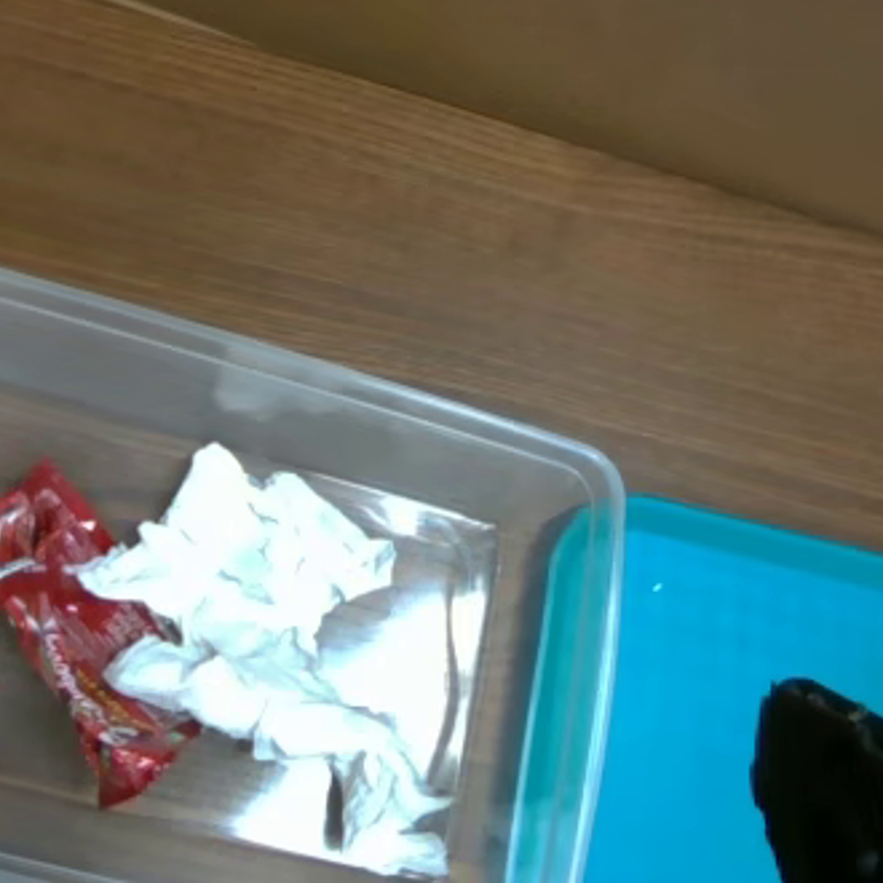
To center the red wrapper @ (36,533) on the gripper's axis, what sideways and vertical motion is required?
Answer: 4.9 inches left, then 5.1 inches down
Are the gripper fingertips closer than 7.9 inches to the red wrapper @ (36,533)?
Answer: nope
